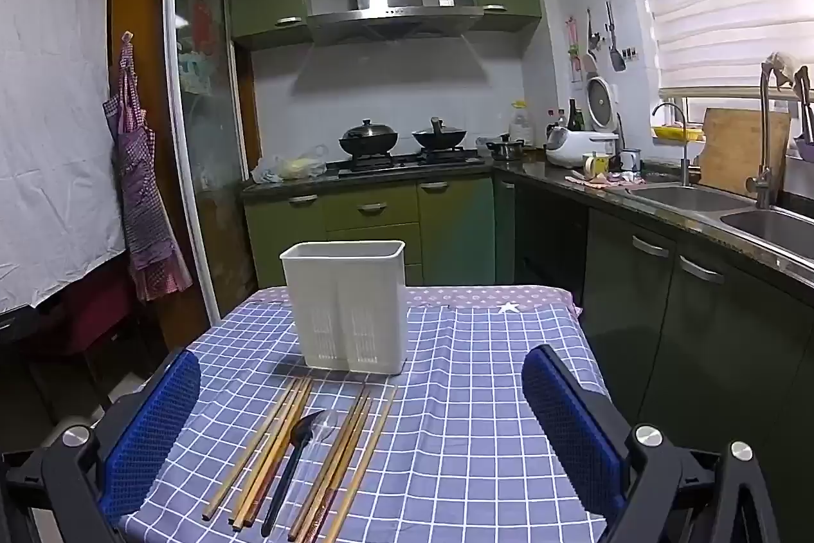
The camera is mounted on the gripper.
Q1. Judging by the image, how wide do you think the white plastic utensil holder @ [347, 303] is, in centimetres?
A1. 14.3 centimetres

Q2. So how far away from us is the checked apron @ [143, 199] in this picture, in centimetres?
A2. 130.0 centimetres

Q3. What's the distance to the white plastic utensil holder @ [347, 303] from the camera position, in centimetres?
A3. 45.6 centimetres

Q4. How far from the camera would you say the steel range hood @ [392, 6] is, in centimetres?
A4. 189.4 centimetres

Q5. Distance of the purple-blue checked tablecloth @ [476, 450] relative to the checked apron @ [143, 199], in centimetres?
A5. 136.7 centimetres

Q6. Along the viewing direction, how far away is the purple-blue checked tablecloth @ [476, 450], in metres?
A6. 0.329 metres

